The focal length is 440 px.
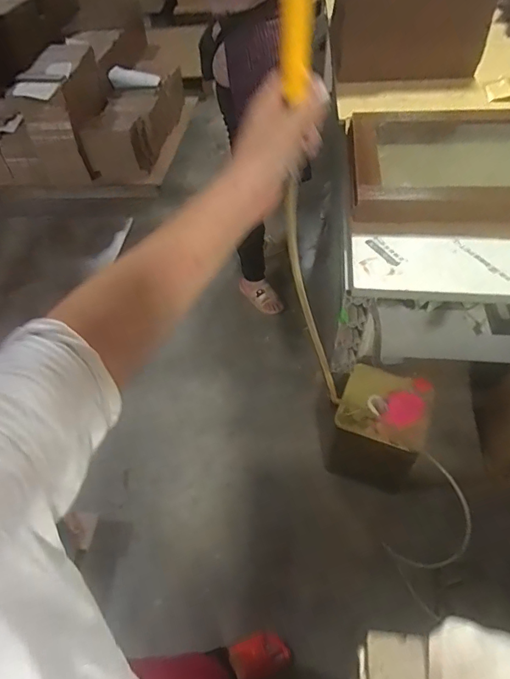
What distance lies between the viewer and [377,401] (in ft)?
4.174

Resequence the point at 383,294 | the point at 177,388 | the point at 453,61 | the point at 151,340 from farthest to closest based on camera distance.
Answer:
the point at 177,388 → the point at 453,61 → the point at 383,294 → the point at 151,340

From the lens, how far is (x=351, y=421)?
4.090ft

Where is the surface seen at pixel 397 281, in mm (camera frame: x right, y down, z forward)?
(237, -92, 778)

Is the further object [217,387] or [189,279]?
[217,387]

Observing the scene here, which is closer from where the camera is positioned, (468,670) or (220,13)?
(468,670)

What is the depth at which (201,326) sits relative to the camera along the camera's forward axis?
1.874m

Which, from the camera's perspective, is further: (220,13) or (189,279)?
(220,13)

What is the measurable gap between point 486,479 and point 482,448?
0.377ft

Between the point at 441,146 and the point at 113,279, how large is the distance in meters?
0.967

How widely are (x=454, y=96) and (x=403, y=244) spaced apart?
0.651 meters

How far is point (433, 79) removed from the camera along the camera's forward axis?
1263 millimetres

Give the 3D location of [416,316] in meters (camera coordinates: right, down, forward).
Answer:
(0.428, -0.051, 1.227)

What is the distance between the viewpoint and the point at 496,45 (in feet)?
4.808

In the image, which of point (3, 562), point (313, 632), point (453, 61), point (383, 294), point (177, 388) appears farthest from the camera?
point (177, 388)

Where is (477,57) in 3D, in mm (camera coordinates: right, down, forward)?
(560, -711, 1226)

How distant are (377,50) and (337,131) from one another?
0.539 metres

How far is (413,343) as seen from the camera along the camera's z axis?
1.315m

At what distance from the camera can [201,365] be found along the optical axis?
178.1 centimetres

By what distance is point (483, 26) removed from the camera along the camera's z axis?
117.5cm

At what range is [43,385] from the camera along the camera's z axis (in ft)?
0.843

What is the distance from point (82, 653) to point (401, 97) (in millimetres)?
1379

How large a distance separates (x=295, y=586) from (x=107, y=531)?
614mm
